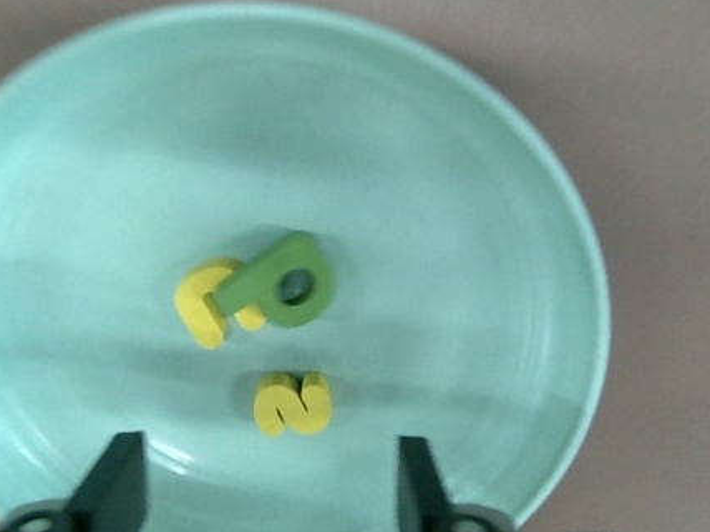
<question>Is the surface at column 201, row 353 nearer the camera than the surface at column 72, row 90, or is it the reverse?</question>
<answer>The surface at column 72, row 90, I think.</answer>
<question>Is the distance from the camera to the surface at column 360, row 98 smaller than the distance from the camera to the surface at column 5, row 423?</question>
<answer>yes</answer>
<question>Tell me how far into the scene the surface at column 690, row 280 sits, measured from the camera.</question>
<answer>It's 204 mm away.</answer>
<question>distance from the surface at column 690, row 280 to the surface at column 306, row 246?</question>
<answer>Estimated: 120 mm.</answer>
<question>Where along the depth axis is the surface at column 306, row 246, counting from the camera?</question>
<answer>Maybe 188 mm.</answer>
<question>Camera distance of the surface at column 136, row 145?</question>
<answer>The depth is 177 mm.</answer>
